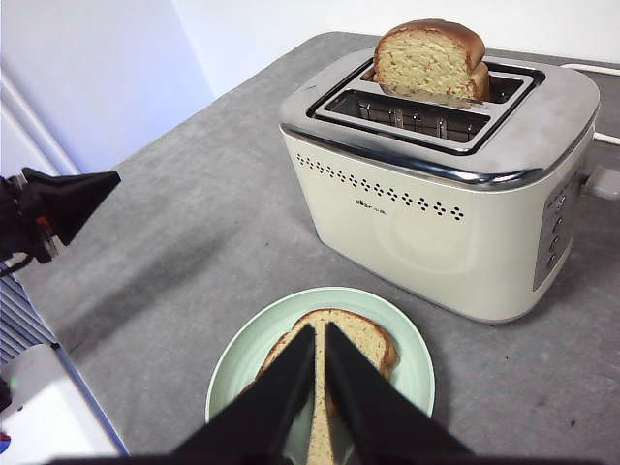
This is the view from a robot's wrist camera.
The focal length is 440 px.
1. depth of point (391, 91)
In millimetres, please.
388 millimeters
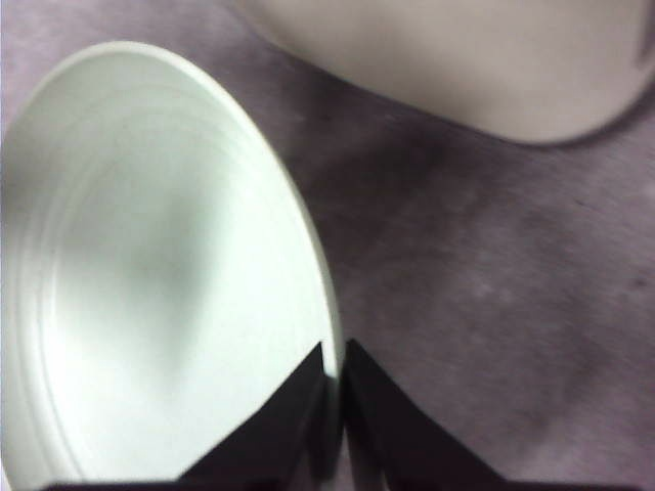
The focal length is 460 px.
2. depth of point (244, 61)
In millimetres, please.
335 millimeters
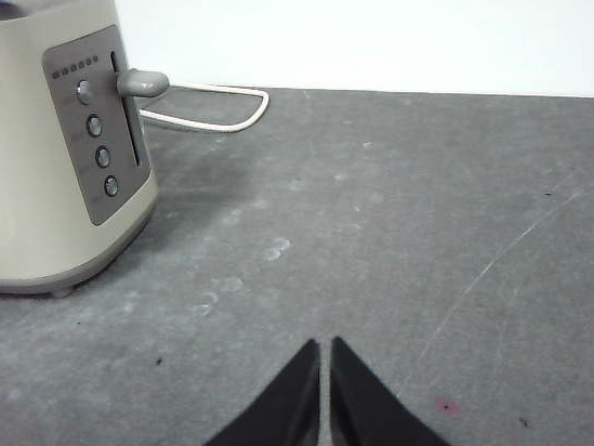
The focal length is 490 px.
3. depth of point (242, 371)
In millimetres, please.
272 millimeters
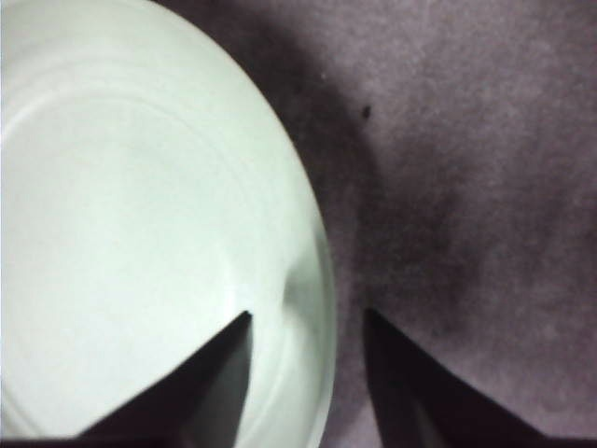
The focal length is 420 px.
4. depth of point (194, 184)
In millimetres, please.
146 millimeters
